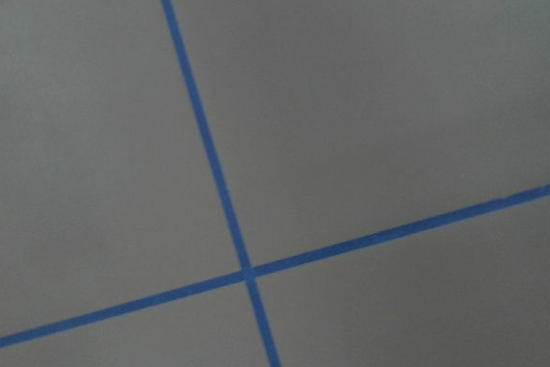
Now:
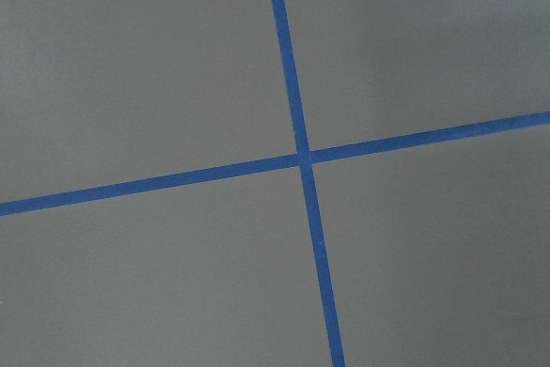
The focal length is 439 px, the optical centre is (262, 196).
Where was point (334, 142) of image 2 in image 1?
[272, 257]
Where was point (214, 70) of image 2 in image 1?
[166, 207]
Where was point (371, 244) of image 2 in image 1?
[314, 345]
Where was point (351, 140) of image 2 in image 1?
[286, 253]
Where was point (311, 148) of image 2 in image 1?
[253, 264]
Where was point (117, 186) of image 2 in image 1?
[96, 313]
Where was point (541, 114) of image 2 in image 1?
[451, 213]
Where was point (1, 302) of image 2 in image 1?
out of view
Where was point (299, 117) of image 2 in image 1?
[240, 239]
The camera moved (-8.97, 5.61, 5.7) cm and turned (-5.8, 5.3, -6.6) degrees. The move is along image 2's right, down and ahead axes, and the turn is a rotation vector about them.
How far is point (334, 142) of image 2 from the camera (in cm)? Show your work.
In image 1: (272, 257)
Lens distortion: small
Without the rotation = (272, 257) rotated by (5.8, -5.3, 6.6) degrees = (227, 211)
Disparity in x = 227 - 334 = -107 px
Pixels from centre = 227 - 262 = -35 px
Depth = (focal length · move right - pixels from centre · move ahead) / disparity = (439 · (-8.97) - (-35) · 5.7) / (-107) = (-3937.83 - (-199.5)) / (-107) = -3738.33 / (-107) = 34.9 cm
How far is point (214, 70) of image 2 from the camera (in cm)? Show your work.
In image 1: (166, 207)
Lens distortion: small
Without the rotation = (166, 207) rotated by (5.8, -5.3, 6.6) degrees = (124, 148)
Disparity in x = 124 - 214 = -90 px
Pixels from centre = 124 - 262 = -138 px
Depth = (focal length · move right - pixels from centre · move ahead) / disparity = (439 · (-8.97) - (-138) · 5.7) / (-90) = (-3937.83 - (-786.6)) / (-90) = -3151.23 / (-90) = 35.0 cm
